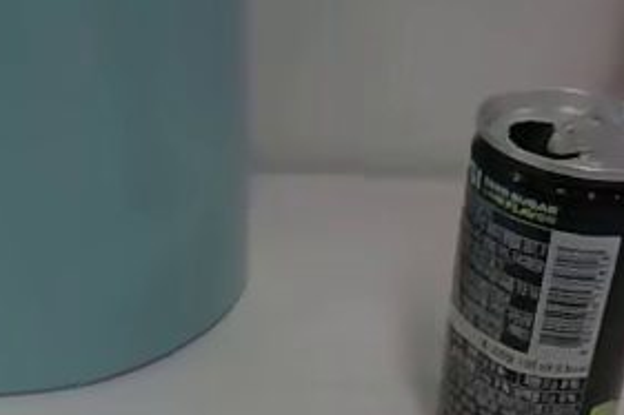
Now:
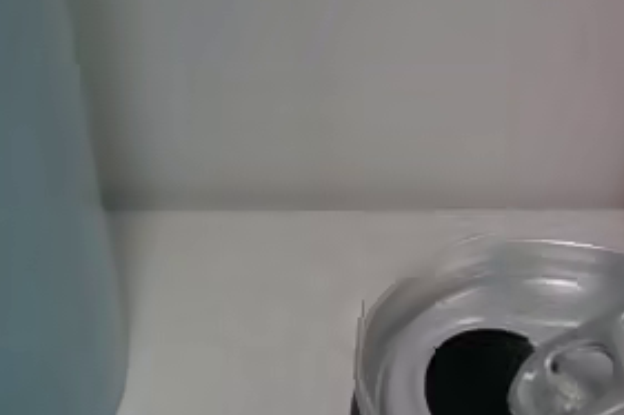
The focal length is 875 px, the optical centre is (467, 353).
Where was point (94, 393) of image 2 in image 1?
[242, 259]
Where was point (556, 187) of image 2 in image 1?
hidden
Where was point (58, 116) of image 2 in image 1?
[246, 61]
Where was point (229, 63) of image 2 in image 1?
[309, 64]
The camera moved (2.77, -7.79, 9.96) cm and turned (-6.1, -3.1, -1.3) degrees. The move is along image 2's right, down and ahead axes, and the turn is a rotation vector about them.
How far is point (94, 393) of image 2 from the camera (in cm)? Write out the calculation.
In image 1: (242, 259)
Lens distortion: small
Without the rotation = (242, 259) rotated by (6.1, 3.1, 1.3) degrees = (292, 160)
Parallax in y = 160 - 393 = -233 px
Pixels from centre = 160 - 353 = -193 px
Depth = (focal length * move down - pixels from centre * move ahead) / parallax = (875 * (-7.79) - (-193) * 9.96) / (-233) = (-6816.25 - (-1922.28)) / (-233) = -4893.97 / (-233) = 21.0 cm
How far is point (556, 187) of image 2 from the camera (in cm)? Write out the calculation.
In image 1: hidden, so can't triangulate
Depth ≈ 31.2 cm
